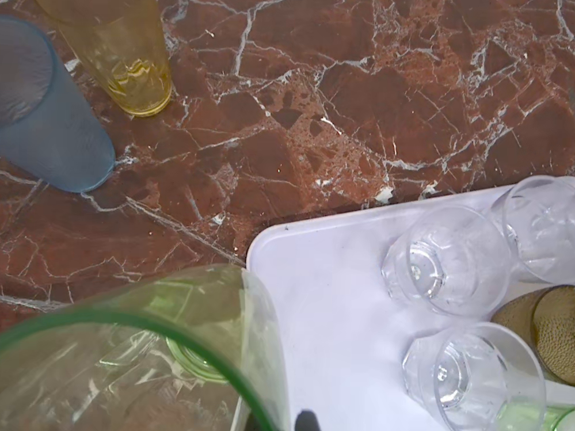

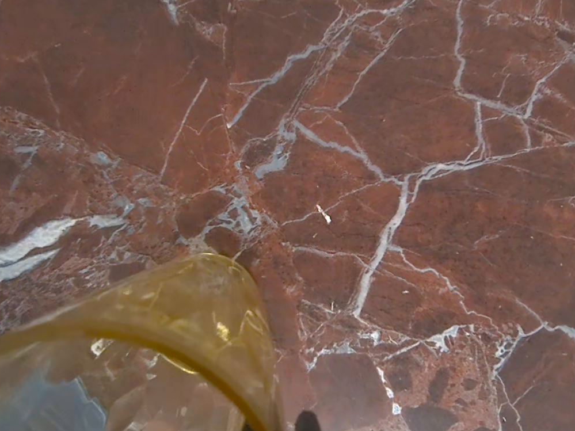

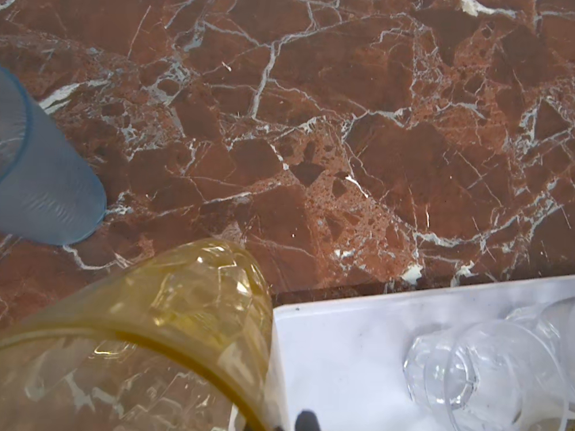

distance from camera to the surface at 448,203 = 37.2 cm
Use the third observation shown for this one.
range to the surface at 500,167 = 38.6 cm
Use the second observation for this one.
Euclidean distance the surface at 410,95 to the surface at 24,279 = 23.9 cm
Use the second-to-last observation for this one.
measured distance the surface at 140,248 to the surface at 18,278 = 6.6 cm
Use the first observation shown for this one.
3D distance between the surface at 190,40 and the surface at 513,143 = 37.9 cm
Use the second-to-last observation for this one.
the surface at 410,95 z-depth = 23.0 cm
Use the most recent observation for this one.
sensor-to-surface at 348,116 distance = 38.4 cm
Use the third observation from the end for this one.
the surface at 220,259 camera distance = 37.7 cm
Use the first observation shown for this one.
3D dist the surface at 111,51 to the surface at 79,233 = 16.7 cm
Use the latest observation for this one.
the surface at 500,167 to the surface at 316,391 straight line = 27.0 cm
